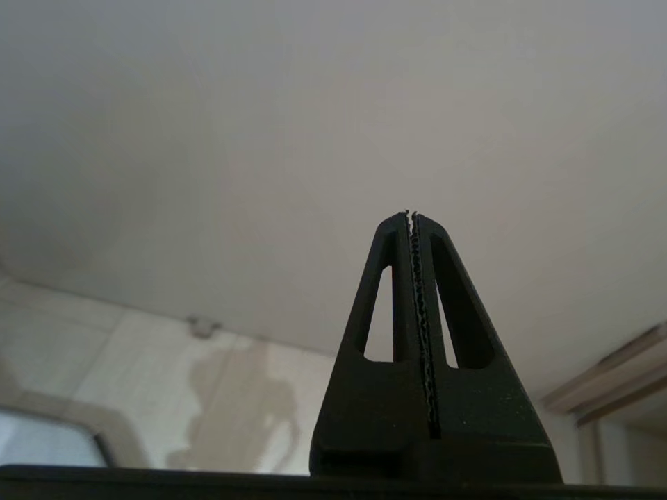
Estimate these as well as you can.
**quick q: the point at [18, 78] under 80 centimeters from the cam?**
yes

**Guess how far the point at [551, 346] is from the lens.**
61.2 centimeters

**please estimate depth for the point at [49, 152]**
51.7 centimeters

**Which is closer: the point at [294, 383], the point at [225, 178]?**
the point at [225, 178]

